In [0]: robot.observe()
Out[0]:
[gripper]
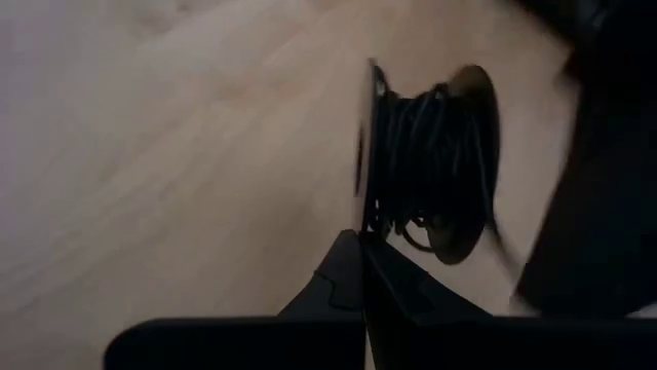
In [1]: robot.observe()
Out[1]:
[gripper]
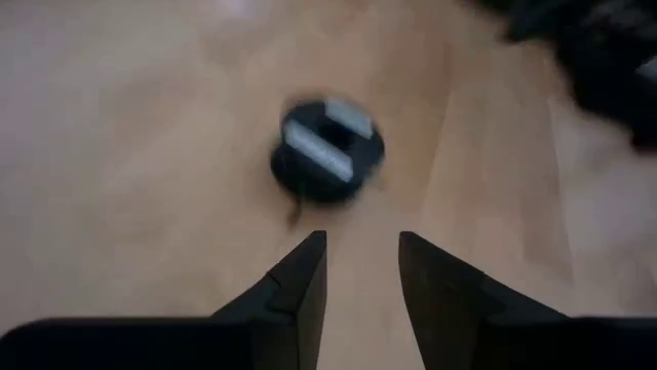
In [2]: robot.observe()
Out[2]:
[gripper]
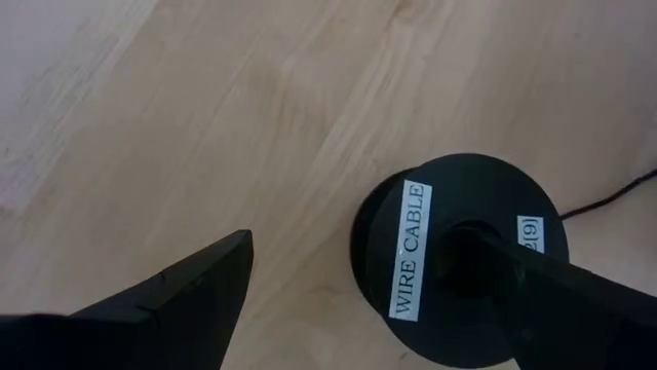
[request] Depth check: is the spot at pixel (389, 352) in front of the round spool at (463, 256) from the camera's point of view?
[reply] No
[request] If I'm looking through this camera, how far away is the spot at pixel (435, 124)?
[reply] 0.143 m
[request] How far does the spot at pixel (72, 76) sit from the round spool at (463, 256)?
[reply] 0.158 m
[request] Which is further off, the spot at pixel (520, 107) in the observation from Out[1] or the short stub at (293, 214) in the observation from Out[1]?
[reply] The spot at pixel (520, 107) in the observation from Out[1]
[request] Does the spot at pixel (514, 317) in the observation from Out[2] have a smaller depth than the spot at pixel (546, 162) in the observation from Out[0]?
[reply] Yes
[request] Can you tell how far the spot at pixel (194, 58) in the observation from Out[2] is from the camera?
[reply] 0.134 m
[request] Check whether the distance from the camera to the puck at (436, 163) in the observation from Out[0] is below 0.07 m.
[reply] No
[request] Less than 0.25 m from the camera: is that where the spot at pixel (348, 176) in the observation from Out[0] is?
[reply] Yes
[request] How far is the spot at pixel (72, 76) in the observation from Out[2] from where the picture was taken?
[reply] 0.128 m
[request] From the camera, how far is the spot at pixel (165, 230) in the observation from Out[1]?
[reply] 0.166 m
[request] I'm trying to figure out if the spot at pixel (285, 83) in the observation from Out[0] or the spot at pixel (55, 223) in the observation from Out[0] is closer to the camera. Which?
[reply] The spot at pixel (55, 223) in the observation from Out[0]
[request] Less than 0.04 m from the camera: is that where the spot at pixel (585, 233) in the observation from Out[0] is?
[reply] No
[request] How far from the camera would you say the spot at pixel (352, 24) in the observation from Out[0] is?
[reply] 0.252 m
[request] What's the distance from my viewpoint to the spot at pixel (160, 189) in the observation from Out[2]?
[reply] 0.129 m
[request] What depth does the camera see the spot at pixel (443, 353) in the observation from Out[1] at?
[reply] 0.072 m
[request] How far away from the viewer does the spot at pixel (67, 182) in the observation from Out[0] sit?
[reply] 0.122 m
